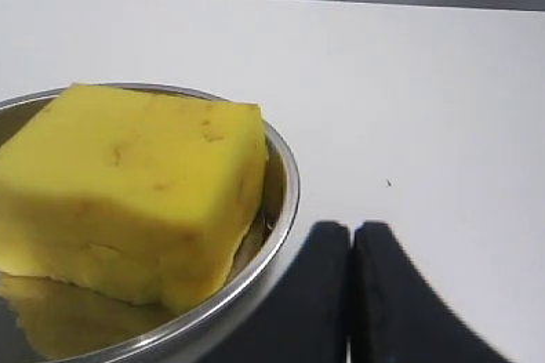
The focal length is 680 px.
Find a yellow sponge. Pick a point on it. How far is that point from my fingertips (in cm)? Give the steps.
Where the fingertips would meet: pixel (351, 306), depth ≈ 12.0 cm
Yellow sponge: pixel (124, 195), depth ≈ 32.5 cm
Ahead = object depth - fingertip depth = 32.5 - 12.0 = 20.5 cm
Right of the fingertips ≈ -10.5 cm
Down from the fingertips ≈ 0.5 cm
Straight-line distance = √(ahead² + right² + down²) = √(20.5² + (-10.5)² + 0.5²) = 23.0 cm
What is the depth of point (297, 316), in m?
0.08
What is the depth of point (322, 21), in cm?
64.5
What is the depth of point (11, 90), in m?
0.52
